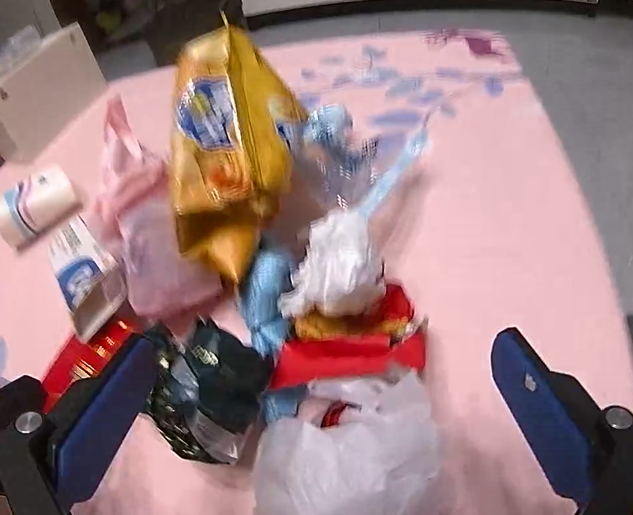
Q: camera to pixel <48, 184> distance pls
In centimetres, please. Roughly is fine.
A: 32 centimetres
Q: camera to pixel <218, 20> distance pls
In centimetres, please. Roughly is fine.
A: 148 centimetres
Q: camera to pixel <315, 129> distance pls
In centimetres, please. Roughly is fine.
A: 28 centimetres
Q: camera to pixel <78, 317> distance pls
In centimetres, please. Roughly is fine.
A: 20 centimetres
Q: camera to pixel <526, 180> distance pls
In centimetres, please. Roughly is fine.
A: 25 centimetres
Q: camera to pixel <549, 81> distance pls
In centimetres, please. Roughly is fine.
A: 103 centimetres
